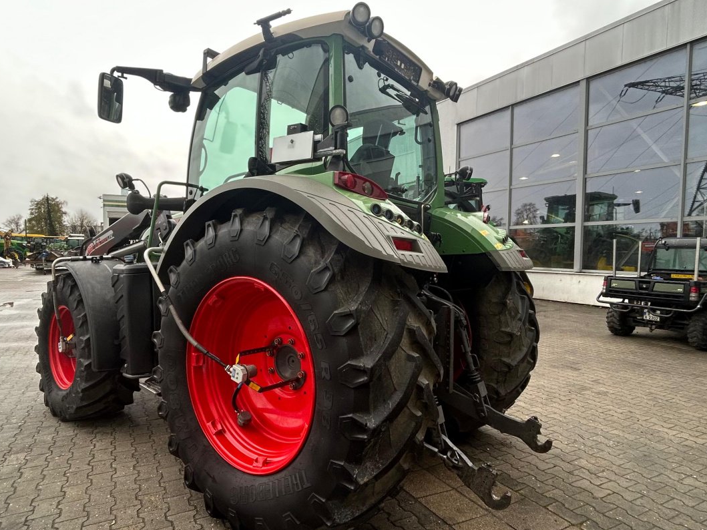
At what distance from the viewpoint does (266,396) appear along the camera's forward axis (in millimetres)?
2331

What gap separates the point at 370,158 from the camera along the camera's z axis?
2.75 meters

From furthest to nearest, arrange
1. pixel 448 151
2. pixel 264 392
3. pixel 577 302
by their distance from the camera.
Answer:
pixel 448 151 → pixel 577 302 → pixel 264 392

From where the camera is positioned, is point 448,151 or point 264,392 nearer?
point 264,392

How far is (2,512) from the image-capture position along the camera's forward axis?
2224 mm

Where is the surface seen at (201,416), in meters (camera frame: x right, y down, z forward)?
(-0.81, 0.80, 2.31)

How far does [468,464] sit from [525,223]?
43.8 feet

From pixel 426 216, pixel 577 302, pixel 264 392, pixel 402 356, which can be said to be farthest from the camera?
pixel 577 302

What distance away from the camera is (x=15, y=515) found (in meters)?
2.20

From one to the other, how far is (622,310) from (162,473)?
7.90 meters

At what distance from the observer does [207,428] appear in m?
2.28

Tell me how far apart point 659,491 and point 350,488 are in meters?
2.18

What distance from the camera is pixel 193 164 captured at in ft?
11.1

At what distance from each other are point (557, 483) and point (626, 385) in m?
2.90

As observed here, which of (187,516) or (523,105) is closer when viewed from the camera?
(187,516)

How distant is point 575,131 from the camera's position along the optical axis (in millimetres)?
12697

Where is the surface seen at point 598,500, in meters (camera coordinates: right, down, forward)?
(1.38, 1.34, 2.59)

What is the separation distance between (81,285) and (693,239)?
371 inches

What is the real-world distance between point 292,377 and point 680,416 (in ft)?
12.7

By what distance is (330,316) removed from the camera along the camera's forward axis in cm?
173

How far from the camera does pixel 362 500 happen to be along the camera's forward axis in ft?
5.78

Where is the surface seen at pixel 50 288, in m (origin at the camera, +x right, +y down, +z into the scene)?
(-2.59, 0.19, 3.69)

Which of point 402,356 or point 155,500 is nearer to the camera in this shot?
point 402,356
